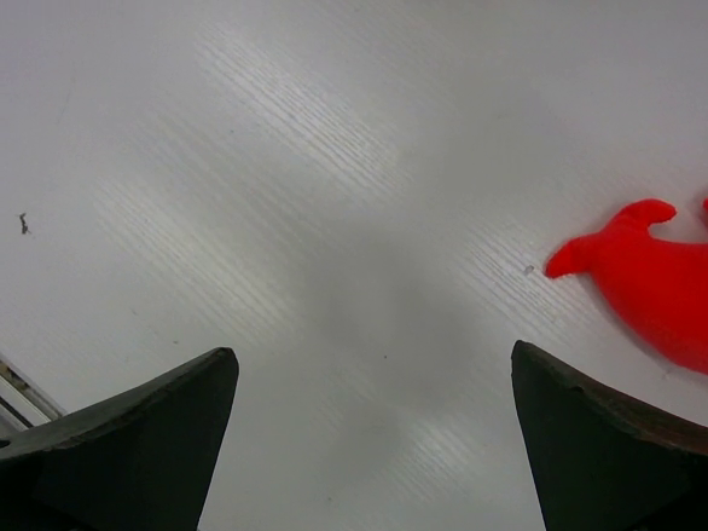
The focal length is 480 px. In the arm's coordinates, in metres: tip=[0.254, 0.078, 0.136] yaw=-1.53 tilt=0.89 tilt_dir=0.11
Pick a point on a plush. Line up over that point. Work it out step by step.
Plush: pixel (696, 301)
Going straight down, the gripper lands at: (397, 331)
Error right in the picture ≈ 0.134 m
Error up in the picture ≈ 0.016 m
Picture right, in the arm's axes = (cos(yaw), sin(yaw)) = (cos(-1.53), sin(-1.53)) = (0.041, -0.999)
Picture up, in the arm's axes = (-sin(yaw), cos(yaw)) = (0.999, 0.041)
Move = error right * picture right + error up * picture up = 0.134 * (0.041, -0.999) + 0.016 * (0.999, 0.041) = (0.021, -0.133) m
New position = tip + move = (0.254, 0.078) + (0.021, -0.133) = (0.275, -0.055) m
Length of the move = sqrt(0.021^2 + (-0.133)^2) = 0.135 m
Lined up before moving (within 0.02 m)? 0.135 >= 0.02, so no
